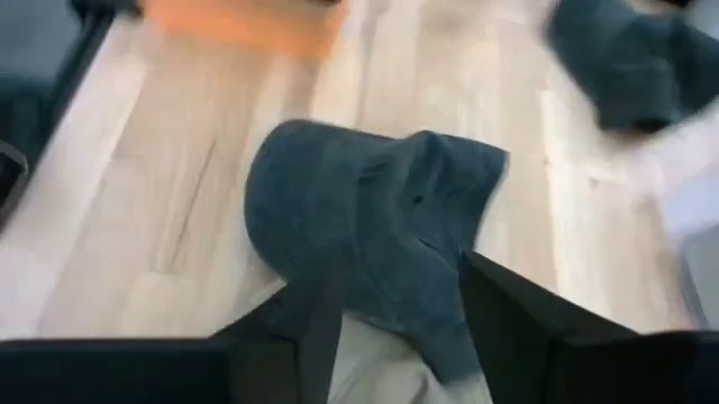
Please report the distance between the lens and the dark grey hat at x=371, y=235. Measure in centimetres.
Answer:
around 24.7 cm
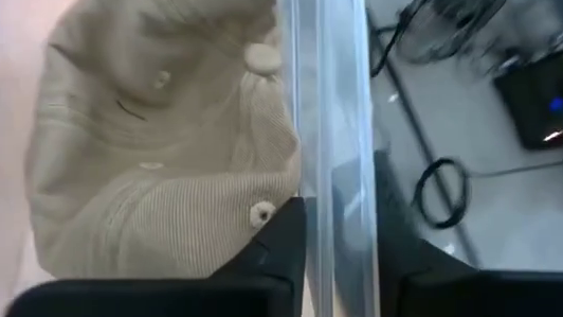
Please report the distance between the lens and the binned tan hat at x=158, y=139. Measure in centimetres.
Answer:
around 18.0 cm
